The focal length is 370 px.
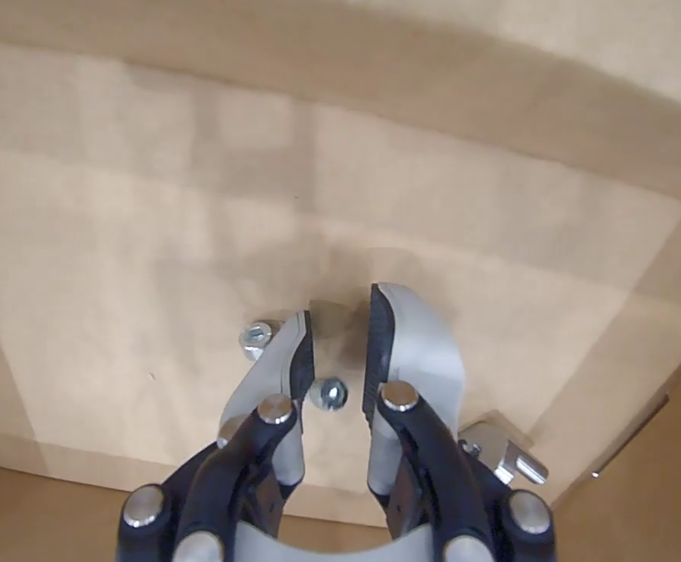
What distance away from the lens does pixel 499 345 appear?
131 mm

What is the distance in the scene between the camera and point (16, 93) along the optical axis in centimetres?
8.9

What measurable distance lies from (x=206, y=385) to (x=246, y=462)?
0.08 meters

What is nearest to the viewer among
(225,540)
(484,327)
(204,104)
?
(225,540)

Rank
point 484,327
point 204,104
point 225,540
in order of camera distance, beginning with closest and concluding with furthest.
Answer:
point 225,540, point 204,104, point 484,327

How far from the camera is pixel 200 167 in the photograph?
3.93 inches

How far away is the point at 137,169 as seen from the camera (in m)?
0.10

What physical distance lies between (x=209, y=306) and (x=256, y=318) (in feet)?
0.05

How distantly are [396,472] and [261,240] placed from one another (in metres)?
0.07

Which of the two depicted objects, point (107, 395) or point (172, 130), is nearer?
point (172, 130)

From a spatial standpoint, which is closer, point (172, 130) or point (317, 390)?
point (172, 130)

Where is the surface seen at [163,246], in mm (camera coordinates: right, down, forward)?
(-53, -11, 110)

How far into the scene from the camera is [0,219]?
104mm

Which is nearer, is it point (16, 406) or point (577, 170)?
point (577, 170)

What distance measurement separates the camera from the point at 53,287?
0.381 ft

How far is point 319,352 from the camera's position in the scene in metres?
0.13

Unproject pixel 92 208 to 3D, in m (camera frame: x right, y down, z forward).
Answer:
(-0.072, -0.022, 0.104)

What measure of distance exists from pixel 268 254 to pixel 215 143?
0.111 ft

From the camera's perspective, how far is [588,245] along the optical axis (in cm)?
11.4

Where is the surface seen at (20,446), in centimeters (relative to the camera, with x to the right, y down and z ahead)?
(-15.4, 7.9, 15.6)

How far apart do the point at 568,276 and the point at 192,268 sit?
0.12 meters

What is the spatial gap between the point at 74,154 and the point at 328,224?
0.07 meters

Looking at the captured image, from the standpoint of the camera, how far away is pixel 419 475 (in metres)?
0.07
